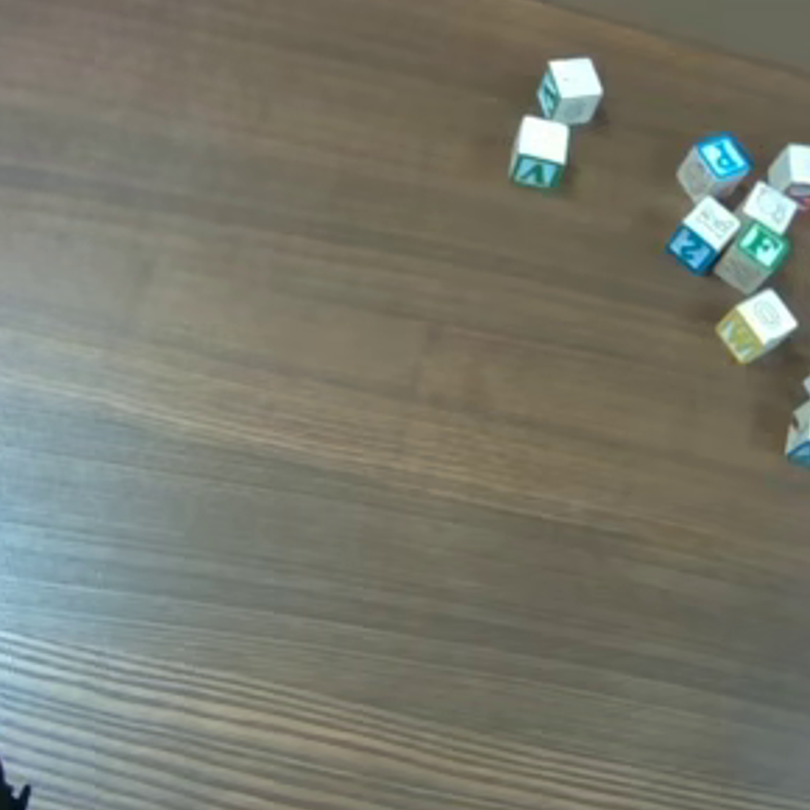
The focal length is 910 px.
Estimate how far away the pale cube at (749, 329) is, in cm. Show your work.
Physical size ≈ 4.1 cm
Edge pixels: (726, 346), (784, 307)
Size in the image = √((784 − 726)² + (346 − 307)²) = 70 px
Distance from the camera = focal length × physical size / size in the image = 910 × 4.1 / 70 = 53.3 cm
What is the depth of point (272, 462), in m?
0.497
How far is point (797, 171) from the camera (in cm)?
59.8
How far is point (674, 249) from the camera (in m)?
0.587
